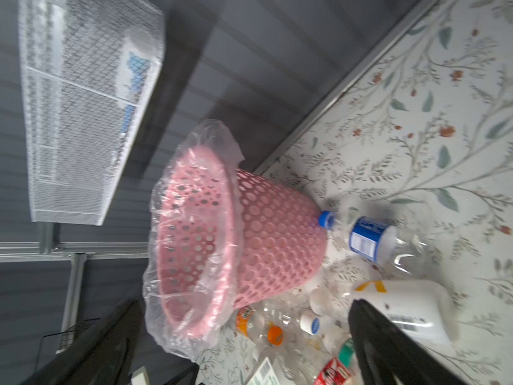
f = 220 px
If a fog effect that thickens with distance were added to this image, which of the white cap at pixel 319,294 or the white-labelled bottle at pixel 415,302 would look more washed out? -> the white cap
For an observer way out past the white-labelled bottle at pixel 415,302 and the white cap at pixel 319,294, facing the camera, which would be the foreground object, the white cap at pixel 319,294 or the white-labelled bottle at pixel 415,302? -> the white cap
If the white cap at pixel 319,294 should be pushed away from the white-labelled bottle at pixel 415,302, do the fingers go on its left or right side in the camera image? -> right
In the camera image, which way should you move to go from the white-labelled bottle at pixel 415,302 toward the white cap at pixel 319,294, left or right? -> left
